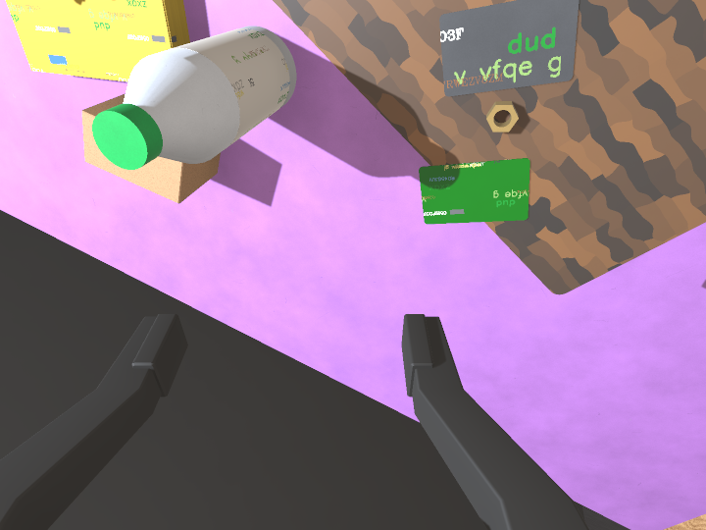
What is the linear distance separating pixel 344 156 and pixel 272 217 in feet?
0.34

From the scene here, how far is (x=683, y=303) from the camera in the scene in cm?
37.1

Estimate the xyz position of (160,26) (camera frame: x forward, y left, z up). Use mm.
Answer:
(321, 142, 177)

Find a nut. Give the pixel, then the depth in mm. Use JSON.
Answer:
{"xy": [505, 125], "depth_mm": 317}

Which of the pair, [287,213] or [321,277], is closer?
[287,213]

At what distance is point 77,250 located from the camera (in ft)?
2.13

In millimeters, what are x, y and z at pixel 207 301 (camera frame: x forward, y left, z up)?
(521, 175, -44)

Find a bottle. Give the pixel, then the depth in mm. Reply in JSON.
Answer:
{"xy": [197, 98], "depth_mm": 236}

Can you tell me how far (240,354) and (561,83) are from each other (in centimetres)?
52.7

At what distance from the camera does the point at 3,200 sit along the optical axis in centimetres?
50.8

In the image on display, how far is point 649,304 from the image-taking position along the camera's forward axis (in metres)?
0.38

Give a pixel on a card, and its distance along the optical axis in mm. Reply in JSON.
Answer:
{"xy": [508, 45], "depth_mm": 294}

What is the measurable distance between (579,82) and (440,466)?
550mm

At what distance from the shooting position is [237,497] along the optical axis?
1.660 ft

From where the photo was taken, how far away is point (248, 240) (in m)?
0.45

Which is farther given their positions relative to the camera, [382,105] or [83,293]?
[83,293]

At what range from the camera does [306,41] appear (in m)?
0.33

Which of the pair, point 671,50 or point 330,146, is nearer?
point 671,50

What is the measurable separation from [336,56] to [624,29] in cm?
19.1

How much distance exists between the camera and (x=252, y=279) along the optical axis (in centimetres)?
48.1
